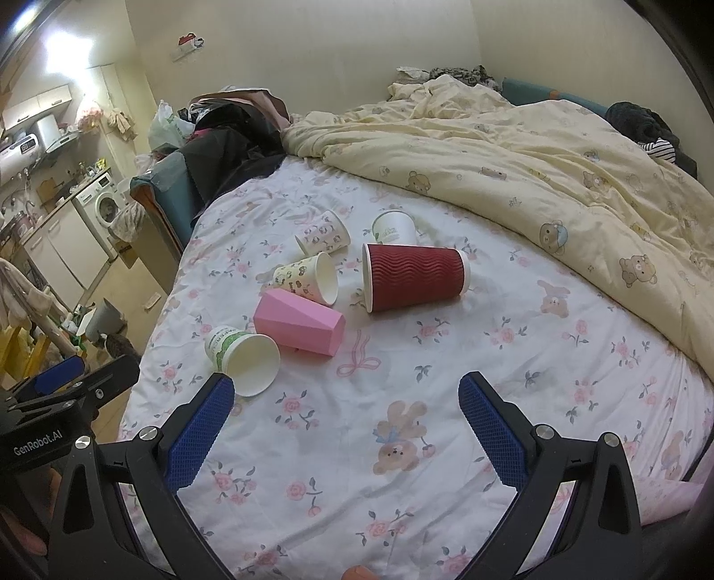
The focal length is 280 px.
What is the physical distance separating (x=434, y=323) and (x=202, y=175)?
708mm

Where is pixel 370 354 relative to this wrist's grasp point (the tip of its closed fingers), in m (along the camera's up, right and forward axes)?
(-0.029, 0.027, 0.180)

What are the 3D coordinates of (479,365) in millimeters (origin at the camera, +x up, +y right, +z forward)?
(-74, 144, 266)

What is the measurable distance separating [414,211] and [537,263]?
24.0cm

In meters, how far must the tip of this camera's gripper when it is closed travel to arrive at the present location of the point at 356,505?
0.158

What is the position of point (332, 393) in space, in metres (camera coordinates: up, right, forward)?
(-0.104, -0.014, 0.285)

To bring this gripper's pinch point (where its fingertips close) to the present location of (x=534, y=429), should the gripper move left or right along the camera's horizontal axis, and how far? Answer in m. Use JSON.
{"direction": "right", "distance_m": 0.059}

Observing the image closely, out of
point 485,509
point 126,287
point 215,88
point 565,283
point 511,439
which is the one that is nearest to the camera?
point 511,439

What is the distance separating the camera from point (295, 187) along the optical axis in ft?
2.197

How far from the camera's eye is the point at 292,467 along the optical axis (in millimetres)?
228

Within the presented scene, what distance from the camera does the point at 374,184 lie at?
0.599m

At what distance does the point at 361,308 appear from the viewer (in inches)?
14.10

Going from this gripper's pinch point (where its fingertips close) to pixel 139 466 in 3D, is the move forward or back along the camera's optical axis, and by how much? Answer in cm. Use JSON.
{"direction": "back", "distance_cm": 7.8}

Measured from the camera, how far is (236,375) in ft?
0.881

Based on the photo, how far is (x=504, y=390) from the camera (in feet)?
0.777

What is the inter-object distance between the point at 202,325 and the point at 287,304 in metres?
0.173

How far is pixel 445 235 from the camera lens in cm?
41.0

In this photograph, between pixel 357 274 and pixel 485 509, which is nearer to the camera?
pixel 485 509

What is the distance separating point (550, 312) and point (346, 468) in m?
0.297

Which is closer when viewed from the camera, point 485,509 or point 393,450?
point 485,509

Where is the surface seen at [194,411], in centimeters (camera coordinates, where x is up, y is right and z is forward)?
(-4.2, -5.5, 8.3)

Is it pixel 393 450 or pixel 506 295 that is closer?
pixel 393 450

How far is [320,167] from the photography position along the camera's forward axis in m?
0.758

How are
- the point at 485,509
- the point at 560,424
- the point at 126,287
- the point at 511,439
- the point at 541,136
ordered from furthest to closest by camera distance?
the point at 126,287
the point at 541,136
the point at 560,424
the point at 485,509
the point at 511,439

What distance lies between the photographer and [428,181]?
0.478 metres

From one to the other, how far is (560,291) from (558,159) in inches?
14.67

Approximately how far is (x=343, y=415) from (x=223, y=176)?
85.8 centimetres
